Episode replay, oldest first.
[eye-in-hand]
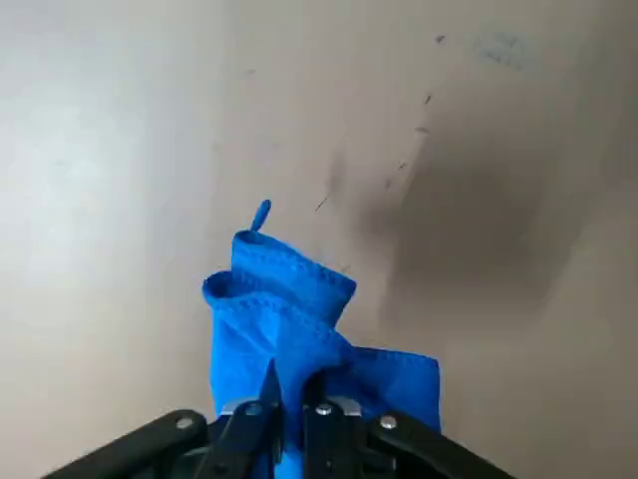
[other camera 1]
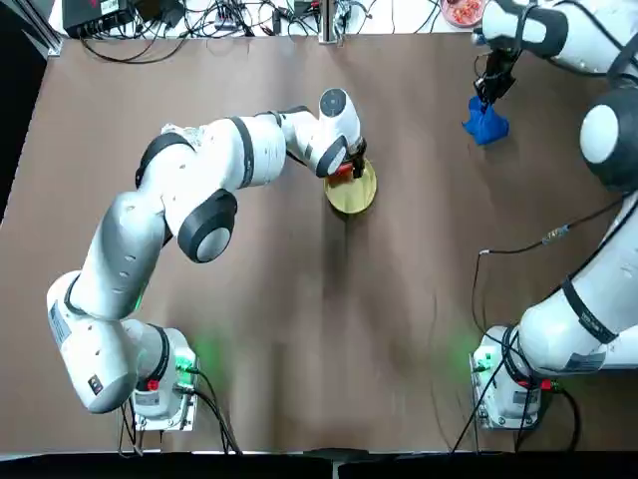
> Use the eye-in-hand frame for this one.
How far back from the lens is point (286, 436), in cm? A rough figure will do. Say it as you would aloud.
twelve centimetres
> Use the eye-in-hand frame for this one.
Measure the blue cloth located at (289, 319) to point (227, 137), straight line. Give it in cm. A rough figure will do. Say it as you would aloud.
seventeen centimetres
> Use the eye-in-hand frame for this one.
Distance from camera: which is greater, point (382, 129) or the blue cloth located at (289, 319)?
point (382, 129)
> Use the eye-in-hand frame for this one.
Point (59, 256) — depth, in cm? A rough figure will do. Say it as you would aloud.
thirty centimetres
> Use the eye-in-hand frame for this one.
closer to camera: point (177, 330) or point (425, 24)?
point (425, 24)
